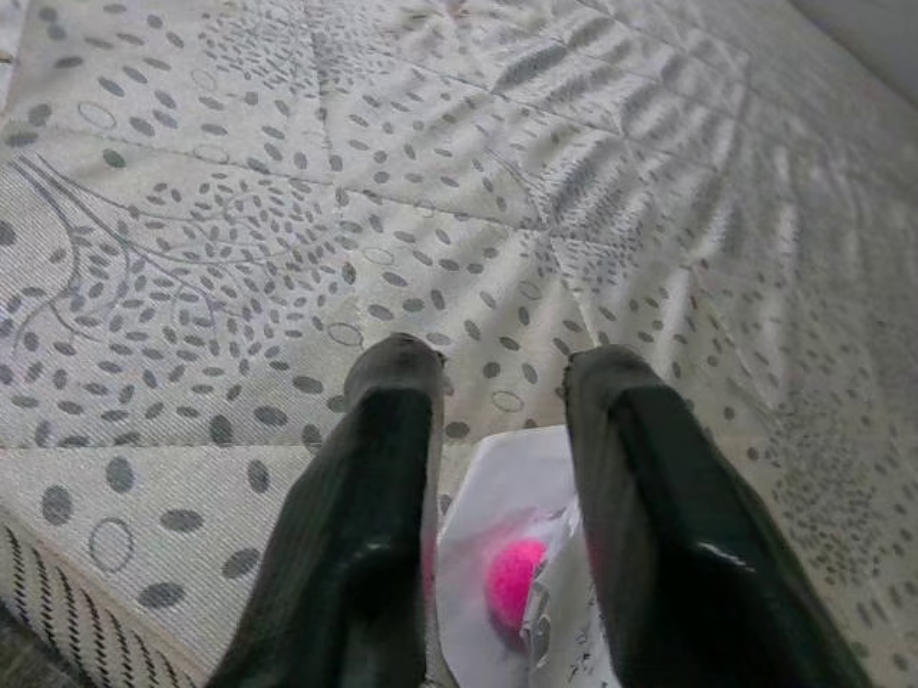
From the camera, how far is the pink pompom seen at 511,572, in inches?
6.1 inches
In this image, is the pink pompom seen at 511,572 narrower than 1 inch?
Yes
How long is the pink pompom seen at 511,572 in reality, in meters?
0.022 meters
